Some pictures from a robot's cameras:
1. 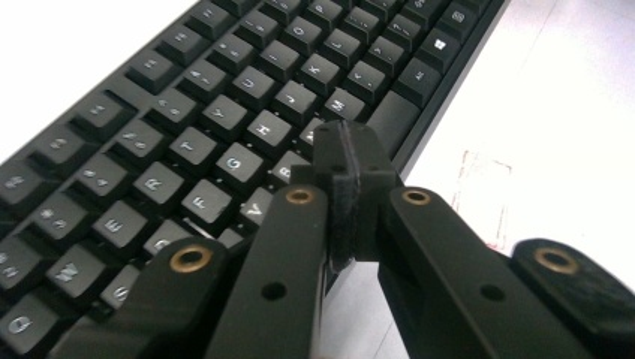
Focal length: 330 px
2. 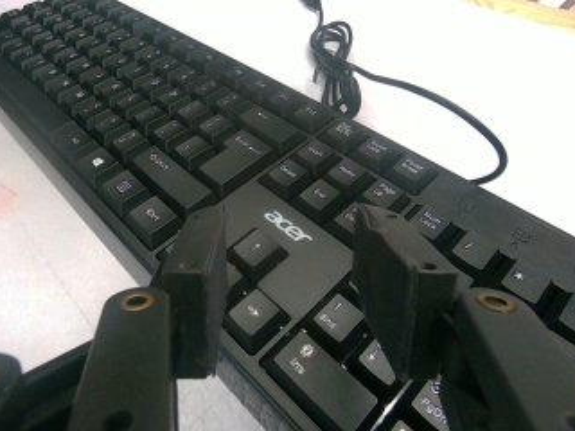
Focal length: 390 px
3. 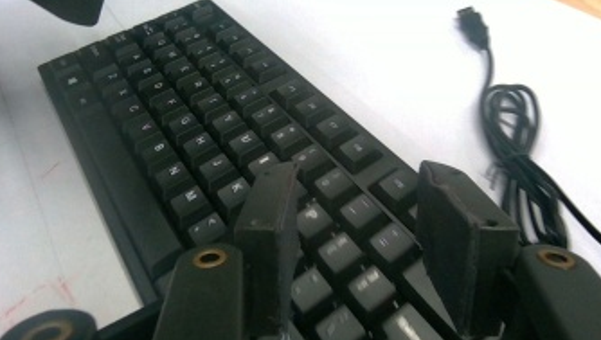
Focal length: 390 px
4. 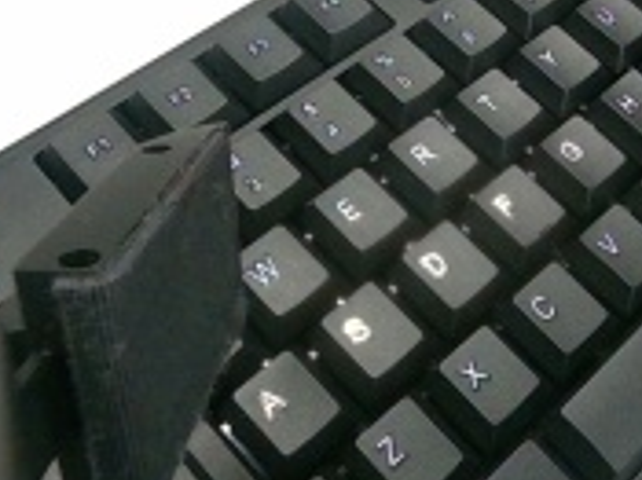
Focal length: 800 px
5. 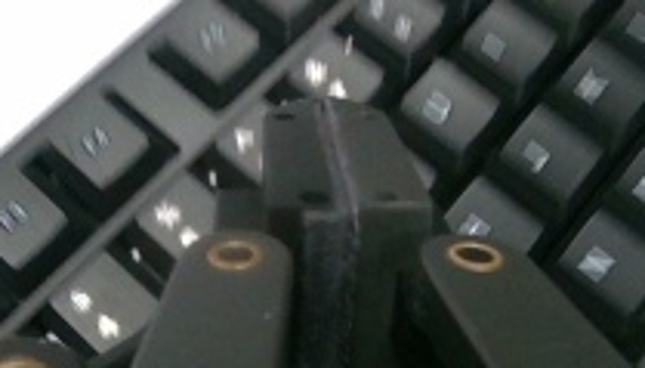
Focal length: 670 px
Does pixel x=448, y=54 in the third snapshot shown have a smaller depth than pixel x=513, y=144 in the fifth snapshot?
nope

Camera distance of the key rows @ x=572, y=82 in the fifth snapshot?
0.128 m

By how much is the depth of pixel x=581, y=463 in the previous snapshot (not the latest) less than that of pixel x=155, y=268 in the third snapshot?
0.033 m

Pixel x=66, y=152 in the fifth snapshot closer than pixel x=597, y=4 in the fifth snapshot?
yep

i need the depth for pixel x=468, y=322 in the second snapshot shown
0.067 m

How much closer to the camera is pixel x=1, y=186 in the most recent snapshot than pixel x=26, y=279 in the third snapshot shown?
0.074 m

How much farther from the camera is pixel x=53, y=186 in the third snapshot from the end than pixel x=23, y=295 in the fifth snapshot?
0.112 m

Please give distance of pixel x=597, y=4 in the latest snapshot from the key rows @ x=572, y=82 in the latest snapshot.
0.020 m

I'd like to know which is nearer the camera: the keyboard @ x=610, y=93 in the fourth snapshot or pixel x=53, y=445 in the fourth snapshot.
pixel x=53, y=445 in the fourth snapshot

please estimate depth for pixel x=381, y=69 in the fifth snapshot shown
0.125 m

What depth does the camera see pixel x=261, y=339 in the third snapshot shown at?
0.138 m

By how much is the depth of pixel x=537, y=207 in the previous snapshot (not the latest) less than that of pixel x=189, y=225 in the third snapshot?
0.027 m

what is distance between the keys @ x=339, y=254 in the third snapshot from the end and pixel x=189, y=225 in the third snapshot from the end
0.067 m

